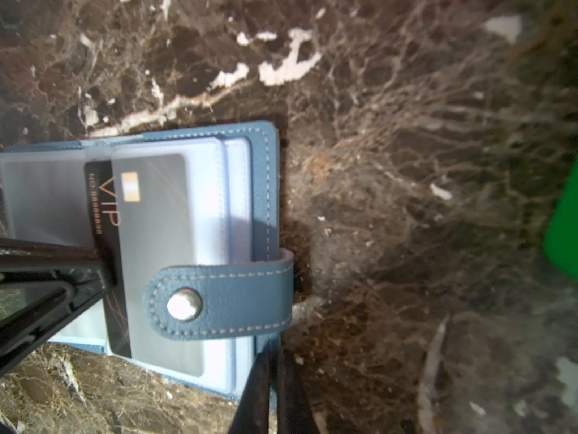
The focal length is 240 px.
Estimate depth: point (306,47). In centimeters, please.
8.1 cm.
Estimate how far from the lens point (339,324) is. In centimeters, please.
The camera is 8.7 cm from point (339,324).
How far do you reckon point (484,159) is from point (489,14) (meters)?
The distance is about 0.034 m.
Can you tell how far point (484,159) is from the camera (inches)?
Estimated at 2.8 in.
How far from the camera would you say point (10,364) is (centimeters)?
Looks like 8.0 cm.
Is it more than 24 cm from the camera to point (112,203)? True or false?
False
